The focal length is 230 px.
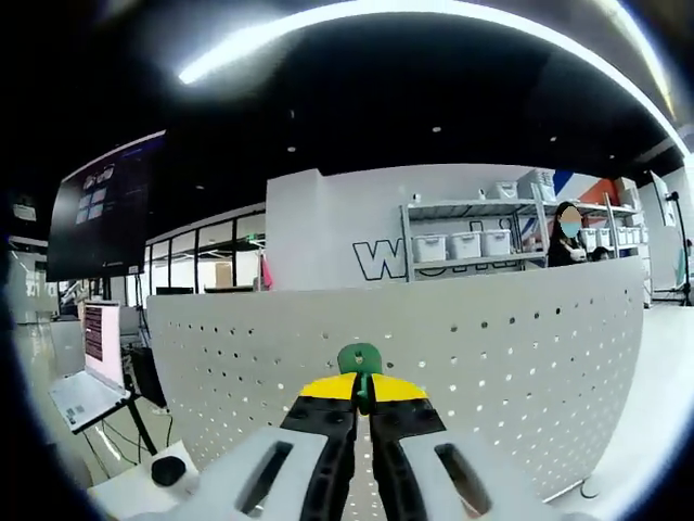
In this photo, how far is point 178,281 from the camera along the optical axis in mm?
3776

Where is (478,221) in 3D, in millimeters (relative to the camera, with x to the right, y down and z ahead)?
(1464, -558, 2555)

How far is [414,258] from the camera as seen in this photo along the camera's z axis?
6.787 feet

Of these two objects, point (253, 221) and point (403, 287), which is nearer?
point (403, 287)

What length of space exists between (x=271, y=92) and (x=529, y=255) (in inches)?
119.89

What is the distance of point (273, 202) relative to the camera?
2.761m

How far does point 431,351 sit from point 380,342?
0.041 metres

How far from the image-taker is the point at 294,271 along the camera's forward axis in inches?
104.26

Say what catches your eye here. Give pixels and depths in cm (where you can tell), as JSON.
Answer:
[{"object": "pegboard", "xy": [521, 347], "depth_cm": 14.9}, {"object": "board stand shelves", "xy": [455, 264], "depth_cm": 202.6}, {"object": "laptop", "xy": [91, 375]}]

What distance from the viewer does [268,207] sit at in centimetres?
275.8

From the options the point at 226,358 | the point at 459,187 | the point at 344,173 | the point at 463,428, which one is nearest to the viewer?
the point at 463,428

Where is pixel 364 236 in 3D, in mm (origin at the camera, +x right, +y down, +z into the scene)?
(48, -366, 2721)

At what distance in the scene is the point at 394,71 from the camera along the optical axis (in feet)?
4.713

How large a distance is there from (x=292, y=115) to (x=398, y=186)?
1516mm

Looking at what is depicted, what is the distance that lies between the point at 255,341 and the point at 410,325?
14.2 centimetres

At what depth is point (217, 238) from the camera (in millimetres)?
3735

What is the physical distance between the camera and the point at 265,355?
190mm

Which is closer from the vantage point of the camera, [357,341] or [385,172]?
[357,341]
